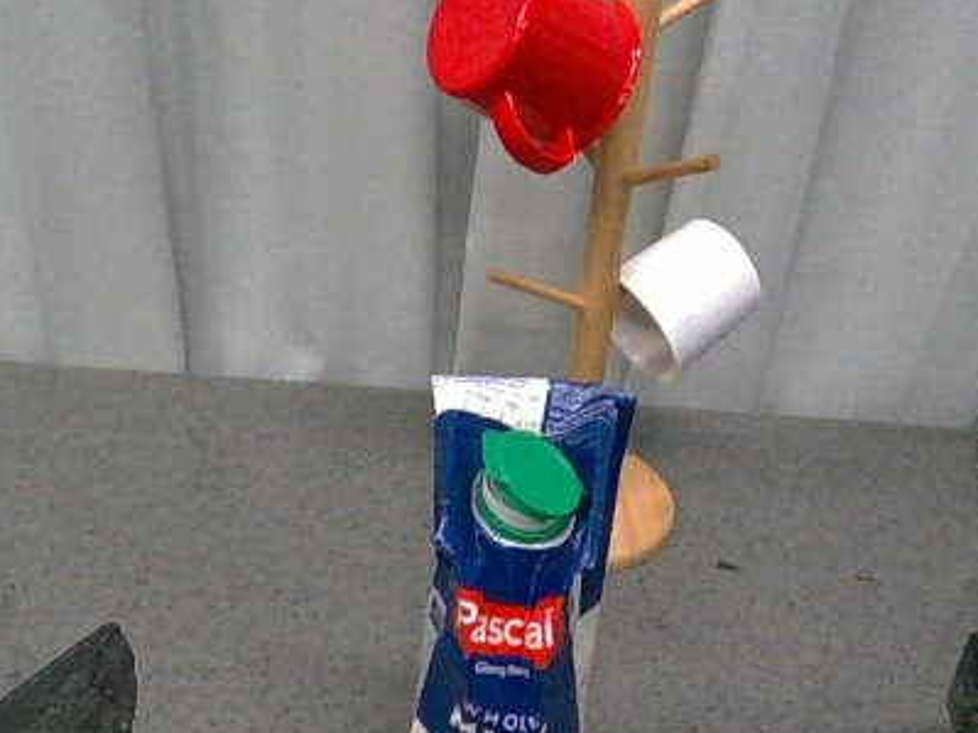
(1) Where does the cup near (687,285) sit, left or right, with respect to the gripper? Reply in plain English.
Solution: To line up with the cup near (687,285), the gripper must shift right.
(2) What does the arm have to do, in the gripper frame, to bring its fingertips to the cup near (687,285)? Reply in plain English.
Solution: In the gripper frame, the offset from the fingertips to the cup near (687,285) is 11.7 cm to the right, 10.0 cm down and 41.8 cm forward.
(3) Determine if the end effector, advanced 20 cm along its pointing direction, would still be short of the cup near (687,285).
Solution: Yes.
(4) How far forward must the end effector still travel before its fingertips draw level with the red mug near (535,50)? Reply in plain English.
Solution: Only counting the approach direction, the red mug near (535,50) is forward of the fingertip plane by 35.6 cm.
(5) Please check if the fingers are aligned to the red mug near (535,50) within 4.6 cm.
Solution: Yes.
